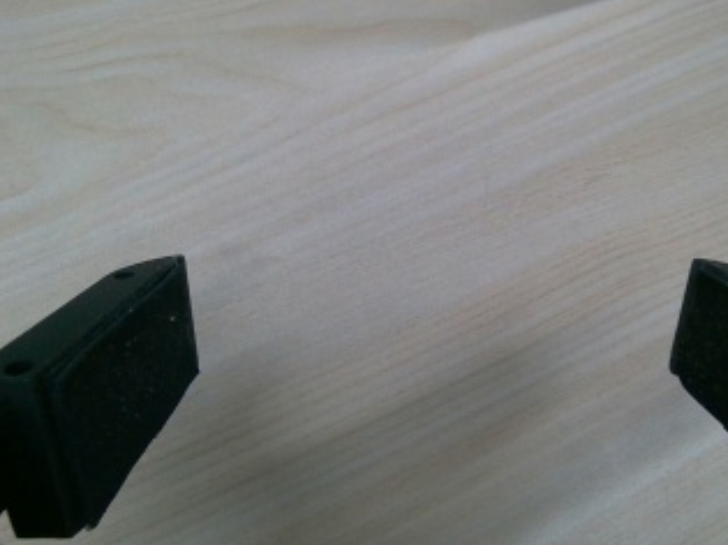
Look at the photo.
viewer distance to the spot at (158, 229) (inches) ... 5.0
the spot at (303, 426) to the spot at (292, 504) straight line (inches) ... 0.6
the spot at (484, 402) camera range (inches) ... 4.6
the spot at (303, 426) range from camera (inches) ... 4.5
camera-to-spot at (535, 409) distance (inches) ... 4.6
